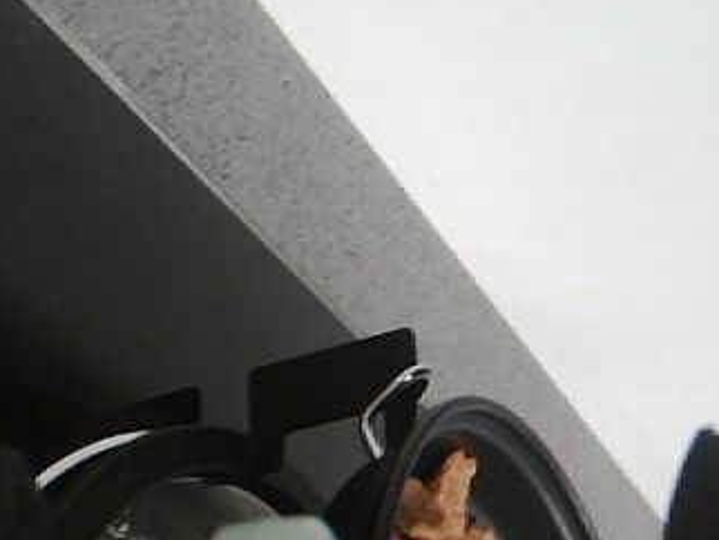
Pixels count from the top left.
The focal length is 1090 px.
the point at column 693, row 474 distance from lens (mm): 108
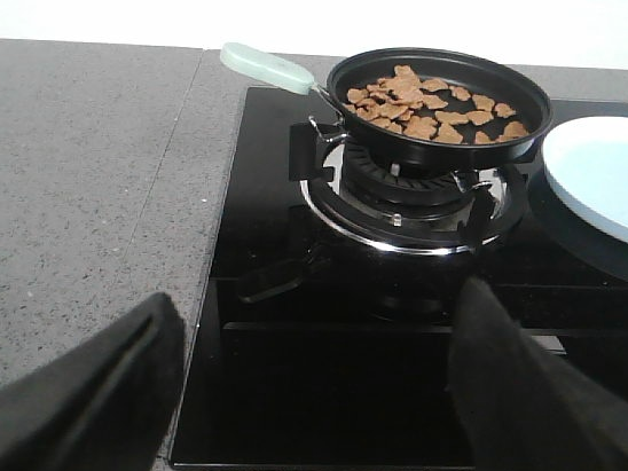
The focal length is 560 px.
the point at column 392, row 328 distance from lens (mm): 350
